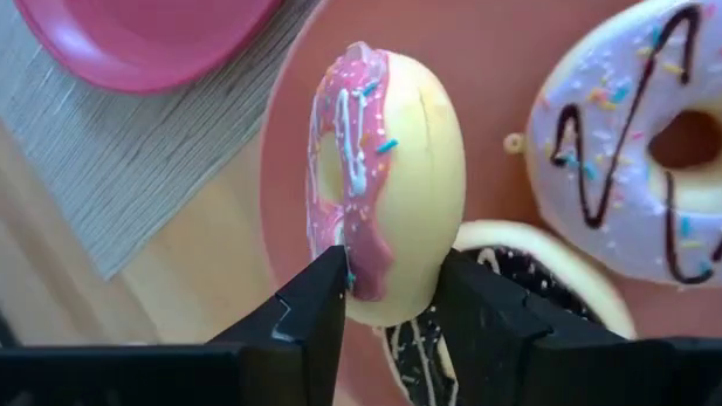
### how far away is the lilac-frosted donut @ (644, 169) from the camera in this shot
4.2 in

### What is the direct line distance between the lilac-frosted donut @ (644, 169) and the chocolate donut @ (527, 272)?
1.7 in

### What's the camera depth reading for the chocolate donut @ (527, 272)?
4.6 in

